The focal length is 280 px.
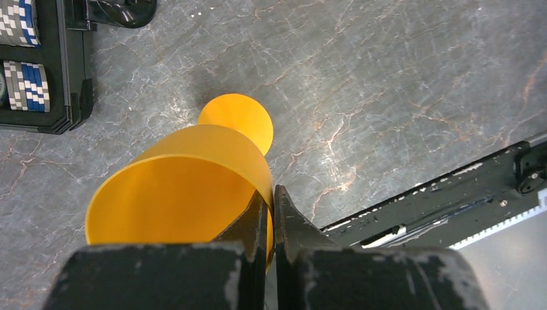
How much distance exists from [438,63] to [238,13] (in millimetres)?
246

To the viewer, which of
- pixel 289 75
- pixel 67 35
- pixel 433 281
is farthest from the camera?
pixel 289 75

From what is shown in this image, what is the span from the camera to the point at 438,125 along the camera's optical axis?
0.363 metres

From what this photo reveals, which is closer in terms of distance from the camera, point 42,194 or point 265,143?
point 265,143

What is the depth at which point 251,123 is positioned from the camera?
0.263 m

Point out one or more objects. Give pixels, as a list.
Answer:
- glass [184,187]

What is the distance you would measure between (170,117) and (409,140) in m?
0.294

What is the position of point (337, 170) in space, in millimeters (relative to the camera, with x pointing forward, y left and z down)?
(355, -75, 19)

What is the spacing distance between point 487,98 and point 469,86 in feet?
0.114

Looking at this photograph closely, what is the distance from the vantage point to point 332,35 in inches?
12.12

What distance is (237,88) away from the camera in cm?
30.6

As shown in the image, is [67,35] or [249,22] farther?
[249,22]

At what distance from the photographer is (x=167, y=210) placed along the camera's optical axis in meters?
0.157

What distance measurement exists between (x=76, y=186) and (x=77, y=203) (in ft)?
0.066

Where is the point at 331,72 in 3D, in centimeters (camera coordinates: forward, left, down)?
(31.9, -6.2, -9.6)

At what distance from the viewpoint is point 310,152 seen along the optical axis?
1.121ft

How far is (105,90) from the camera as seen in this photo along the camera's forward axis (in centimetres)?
28.4

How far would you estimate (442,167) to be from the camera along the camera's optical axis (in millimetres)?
382
